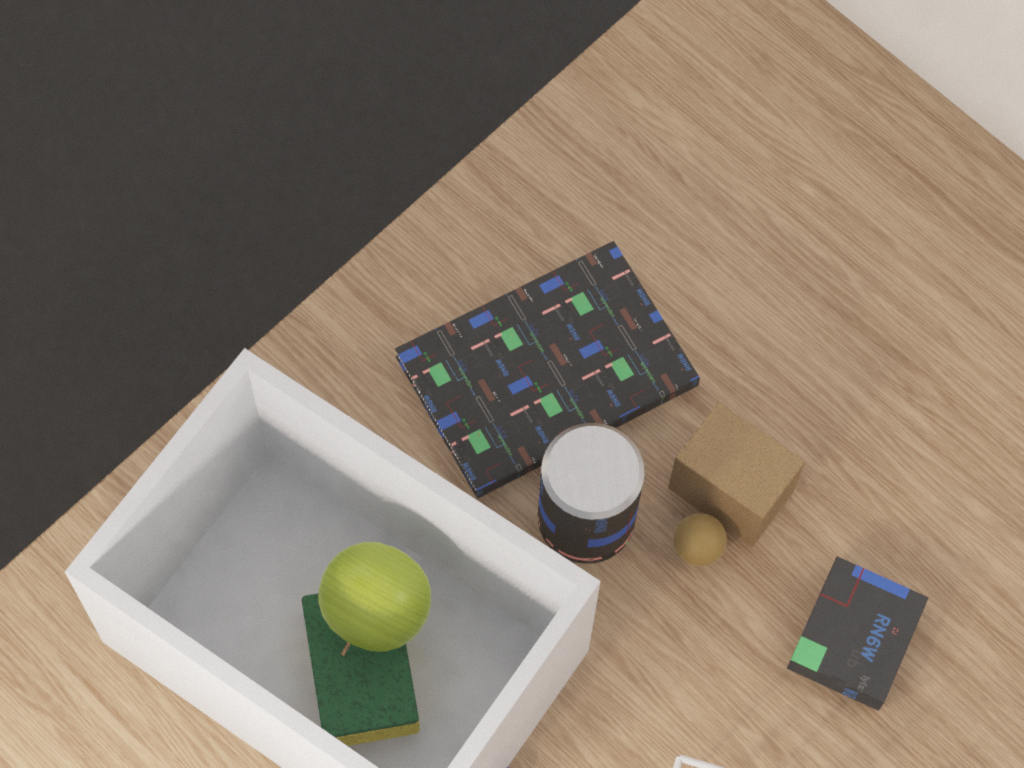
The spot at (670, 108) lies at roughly 1.9 metres from the camera.
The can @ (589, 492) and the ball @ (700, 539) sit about 0.1 metres from each other.
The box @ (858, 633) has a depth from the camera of 1.7 metres.
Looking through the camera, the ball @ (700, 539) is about 1.7 metres away.
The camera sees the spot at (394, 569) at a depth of 1.6 metres.
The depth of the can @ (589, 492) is 1.6 metres.
